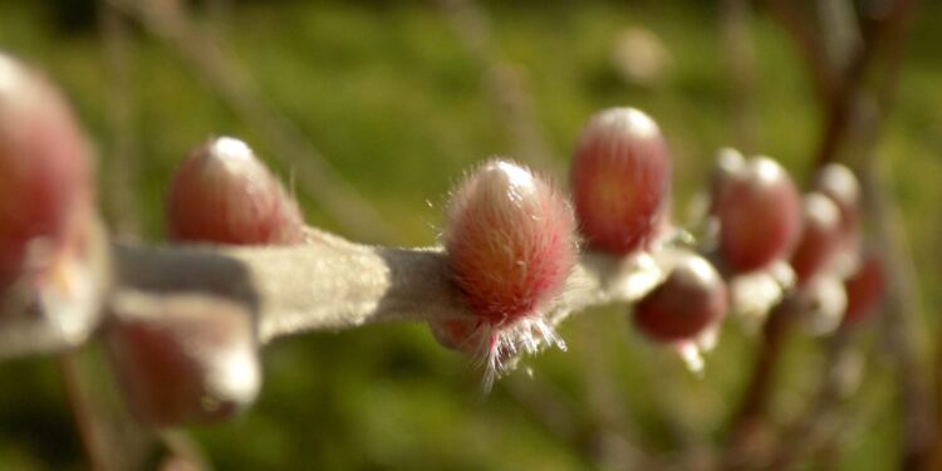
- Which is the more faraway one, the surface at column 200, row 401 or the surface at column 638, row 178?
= surface at column 638, row 178
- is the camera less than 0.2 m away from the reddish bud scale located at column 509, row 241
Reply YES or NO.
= YES.
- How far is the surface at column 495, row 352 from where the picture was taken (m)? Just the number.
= 0.136
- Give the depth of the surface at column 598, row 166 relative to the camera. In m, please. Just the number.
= 0.143
